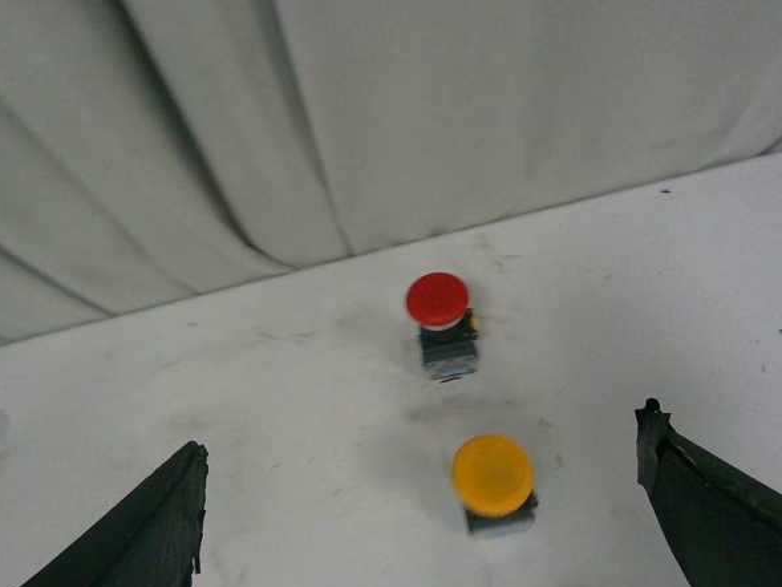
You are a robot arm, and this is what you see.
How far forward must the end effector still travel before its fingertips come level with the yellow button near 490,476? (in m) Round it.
0.10 m.
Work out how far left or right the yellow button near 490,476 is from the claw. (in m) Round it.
Right by 0.05 m.
